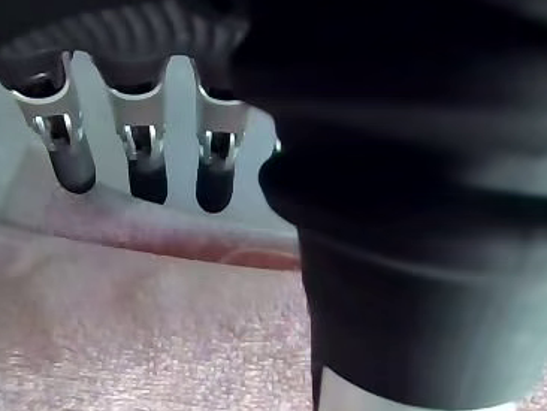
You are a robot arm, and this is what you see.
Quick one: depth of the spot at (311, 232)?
It's 0.071 m away.
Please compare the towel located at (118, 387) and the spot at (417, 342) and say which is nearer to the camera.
The spot at (417, 342), by the look of it.
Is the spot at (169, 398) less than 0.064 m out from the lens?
no
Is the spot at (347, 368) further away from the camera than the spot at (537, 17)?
yes
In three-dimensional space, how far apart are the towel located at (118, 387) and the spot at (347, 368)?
About 0.107 m apart.
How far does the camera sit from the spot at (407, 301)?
I'd say 0.066 m.
